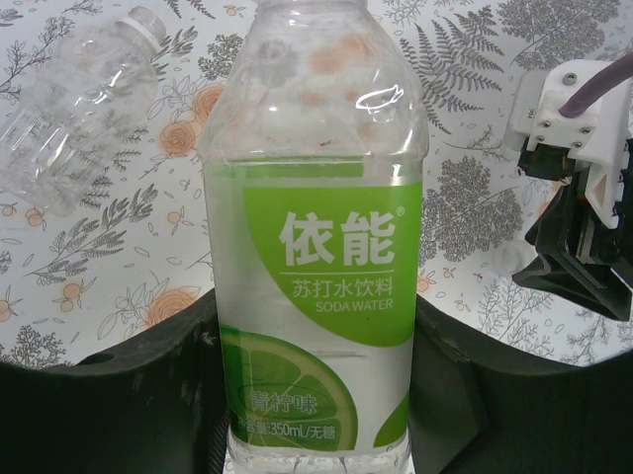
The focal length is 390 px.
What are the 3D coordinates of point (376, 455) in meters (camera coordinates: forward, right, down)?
(0.105, 0.017, 0.060)

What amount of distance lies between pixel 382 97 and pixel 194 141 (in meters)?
0.255

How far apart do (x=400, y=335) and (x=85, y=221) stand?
27.7cm

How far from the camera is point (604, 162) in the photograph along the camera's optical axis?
18.2cm

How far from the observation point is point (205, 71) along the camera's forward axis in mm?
323

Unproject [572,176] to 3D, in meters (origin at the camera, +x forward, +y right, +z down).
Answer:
(0.203, 0.138, -0.033)

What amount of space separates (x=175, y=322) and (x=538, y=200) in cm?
35.0

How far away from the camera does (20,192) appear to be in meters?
0.288

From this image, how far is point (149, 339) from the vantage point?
8.9 centimetres

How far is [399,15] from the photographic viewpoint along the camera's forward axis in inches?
14.15

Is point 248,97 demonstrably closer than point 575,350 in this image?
Yes

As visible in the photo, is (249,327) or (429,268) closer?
(249,327)

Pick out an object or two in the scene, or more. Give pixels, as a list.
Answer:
- slim clear bottle (79, 109)

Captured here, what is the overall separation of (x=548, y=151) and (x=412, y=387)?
0.144 m

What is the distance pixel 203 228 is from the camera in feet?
0.993

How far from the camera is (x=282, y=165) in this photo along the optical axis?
83 mm

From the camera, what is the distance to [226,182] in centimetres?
8.6

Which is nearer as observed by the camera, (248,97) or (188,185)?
(248,97)
